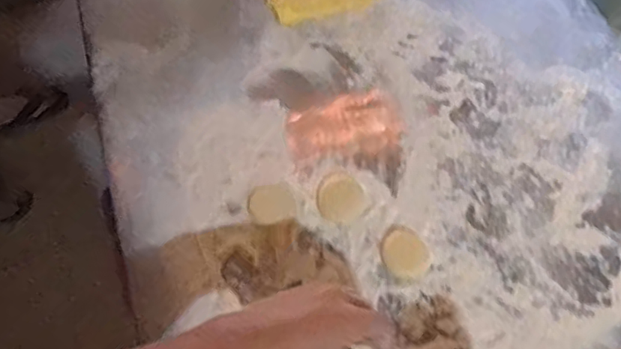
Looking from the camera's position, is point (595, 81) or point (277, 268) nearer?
point (277, 268)

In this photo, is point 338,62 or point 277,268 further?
point 338,62

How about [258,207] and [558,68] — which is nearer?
[258,207]

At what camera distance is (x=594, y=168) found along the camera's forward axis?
2.091 ft

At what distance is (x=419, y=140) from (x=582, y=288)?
0.230m

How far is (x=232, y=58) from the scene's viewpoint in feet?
2.243

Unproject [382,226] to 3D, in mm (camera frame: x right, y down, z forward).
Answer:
(77, 55, 598)

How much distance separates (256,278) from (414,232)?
17.2 cm

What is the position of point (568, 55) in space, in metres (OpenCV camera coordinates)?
(0.321, -0.149, 0.702)

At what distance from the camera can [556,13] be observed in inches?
28.55

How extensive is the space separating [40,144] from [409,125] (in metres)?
1.317

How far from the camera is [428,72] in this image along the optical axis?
68.7cm

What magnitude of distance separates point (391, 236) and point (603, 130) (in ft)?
0.941

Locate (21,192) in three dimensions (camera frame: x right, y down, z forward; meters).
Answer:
(-0.829, 0.051, 1.619)

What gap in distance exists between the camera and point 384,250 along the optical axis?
0.587m

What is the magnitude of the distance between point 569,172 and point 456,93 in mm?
156

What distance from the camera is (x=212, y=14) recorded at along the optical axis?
0.712 meters

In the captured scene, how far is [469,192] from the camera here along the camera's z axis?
62.4 centimetres

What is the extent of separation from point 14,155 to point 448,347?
1.430m

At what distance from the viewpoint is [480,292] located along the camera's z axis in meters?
0.575

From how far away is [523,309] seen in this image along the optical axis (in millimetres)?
571
